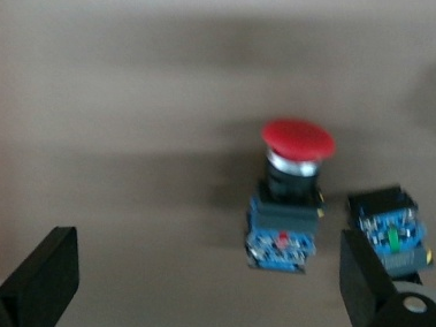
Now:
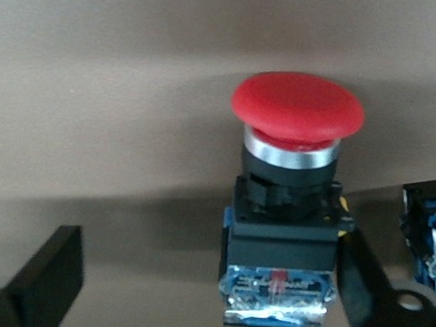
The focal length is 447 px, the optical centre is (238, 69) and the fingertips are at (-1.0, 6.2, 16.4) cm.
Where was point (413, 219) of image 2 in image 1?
[353, 213]
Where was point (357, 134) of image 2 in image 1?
[330, 160]
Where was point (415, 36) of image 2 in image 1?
[366, 101]
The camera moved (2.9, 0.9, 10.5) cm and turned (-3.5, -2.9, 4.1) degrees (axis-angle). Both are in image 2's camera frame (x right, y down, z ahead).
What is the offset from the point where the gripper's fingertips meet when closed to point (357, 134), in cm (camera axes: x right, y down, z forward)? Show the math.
Same point in image 1: (330, 160)
Lens distortion: small
Without the rotation = (330, 160) rotated by (3.5, 2.9, -4.1) degrees = (358, 125)
Parallax in y = 125 − 134 = -9 px, too small to triangulate
Depth ≈ 15.5 cm
Right of the camera = (x − centre x) × depth / focal length = (357 − 238) × 15.5 / 447 = 4.1 cm
Down from the camera = (y − centre y) × depth / focal length = (134 − 69) × 15.5 / 447 = 2.3 cm
From the fingertips = (right, down, depth) − fingertips = (4.1, 2.3, 15.5) − (-1.0, 6.2, 16.4) = (5.1, -3.9, -0.9) cm
If I closed now, would that point be between the fingertips? no
